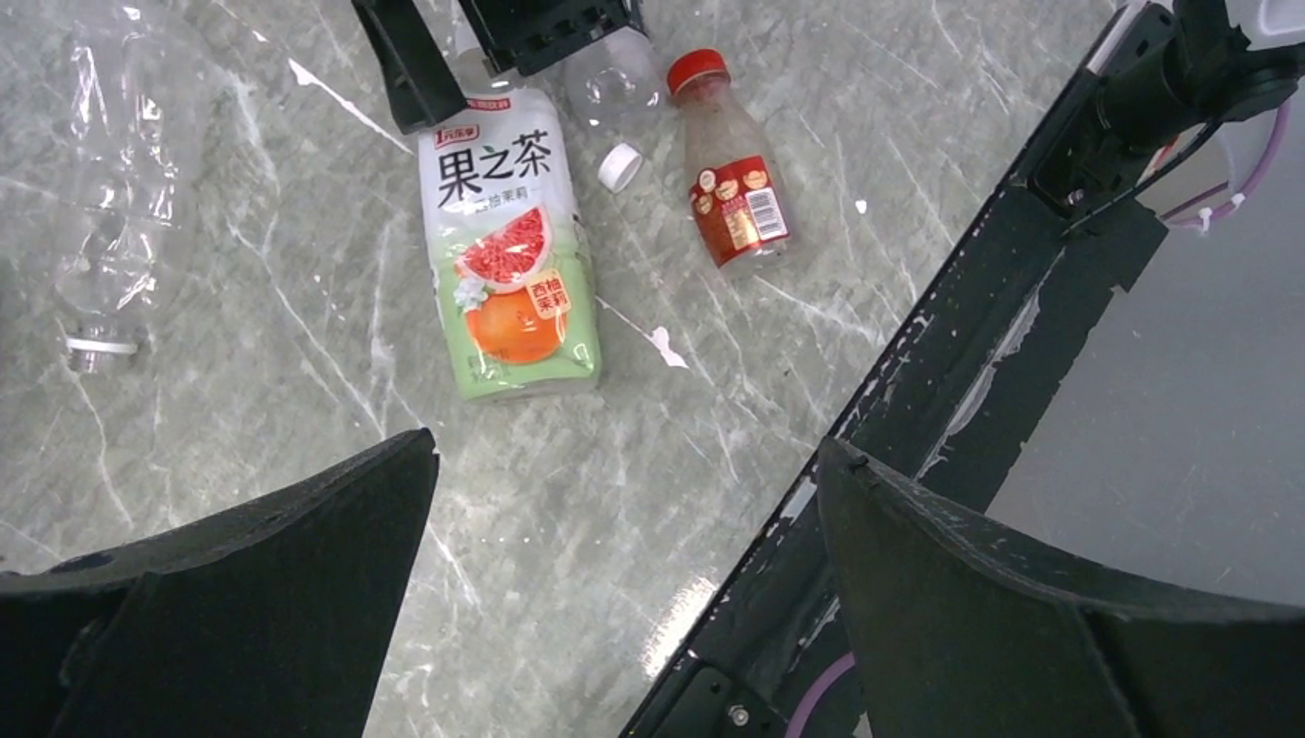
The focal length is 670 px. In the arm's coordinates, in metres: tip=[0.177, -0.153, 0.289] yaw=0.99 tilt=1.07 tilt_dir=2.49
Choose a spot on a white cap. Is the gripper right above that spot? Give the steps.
White cap: pixel (622, 162)
Spot straight below the gripper: (582, 475)
Offset right in the image ≈ 0.018 m
Offset up in the image ≈ 0.197 m
Image right, in the arm's axes = (cos(yaw), sin(yaw)) = (cos(0.99), sin(0.99)) = (0.549, 0.836)
Image up, in the arm's axes = (-sin(yaw), cos(yaw)) = (-0.836, 0.549)
Move = offset right * image right + offset up * image up = 0.018 * (0.549, 0.836) + 0.197 * (-0.836, 0.549) = (-0.155, 0.123) m
Goal = tip + move = (0.177, -0.153) + (-0.155, 0.123) = (0.022, -0.030) m
Distance to move = sqrt((-0.155)^2 + 0.123^2) = 0.198 m
Lined up (within 0.02 m)? 0.198 >= 0.02, so no
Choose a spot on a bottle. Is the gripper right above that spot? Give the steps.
Bottle: pixel (736, 185)
Spot straight below the gripper: (582, 475)
Offset right in the image ≈ 0.086 m
Offset up in the image ≈ 0.176 m
Image right, in the arm's axes = (cos(yaw), sin(yaw)) = (cos(0.99), sin(0.99)) = (0.549, 0.836)
Image up, in the arm's axes = (-sin(yaw), cos(yaw)) = (-0.836, 0.549)
Move = offset right * image right + offset up * image up = 0.086 * (0.549, 0.836) + 0.176 * (-0.836, 0.549) = (-0.100, 0.169) m
Goal = tip + move = (0.177, -0.153) + (-0.100, 0.169) = (0.077, 0.016) m
Distance to move = sqrt((-0.100)^2 + 0.169^2) = 0.196 m
Lined up (within 0.02 m)? 0.196 >= 0.02, so no
